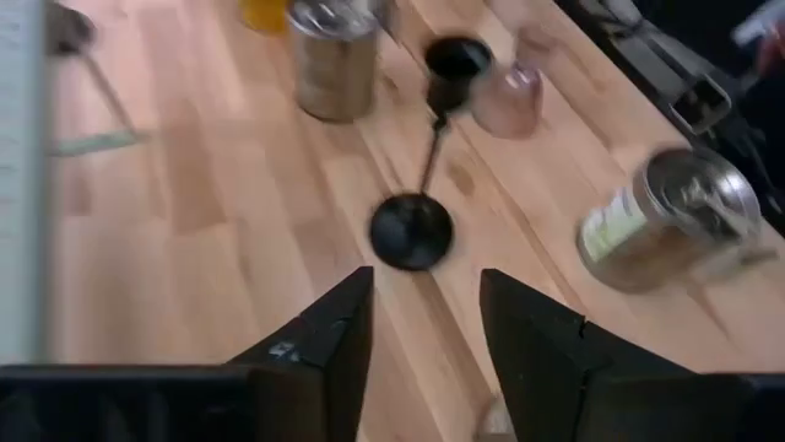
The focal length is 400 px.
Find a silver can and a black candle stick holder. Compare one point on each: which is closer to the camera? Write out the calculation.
Silver can: at (682, 215), depth ≈ 24.6 cm
Black candle stick holder: at (412, 228), depth ≈ 31.3 cm
Compare the depths: 24.6 < 31.3
Closer to the camera: silver can
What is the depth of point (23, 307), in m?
0.138
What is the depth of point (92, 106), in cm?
35.5
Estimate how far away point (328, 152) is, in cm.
35.8
